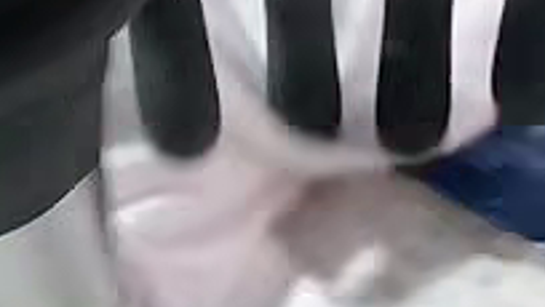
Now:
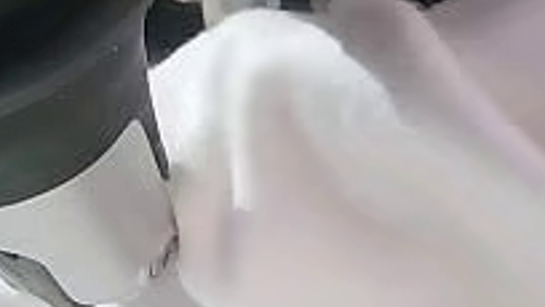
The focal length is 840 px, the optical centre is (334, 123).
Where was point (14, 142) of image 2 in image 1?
on the gripper
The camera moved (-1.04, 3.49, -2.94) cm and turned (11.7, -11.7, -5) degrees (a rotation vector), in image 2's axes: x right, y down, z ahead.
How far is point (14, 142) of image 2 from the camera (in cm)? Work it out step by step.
Same point in image 1: it moves with the camera, so can't triangulate
Estimated depth ≈ 6.8 cm
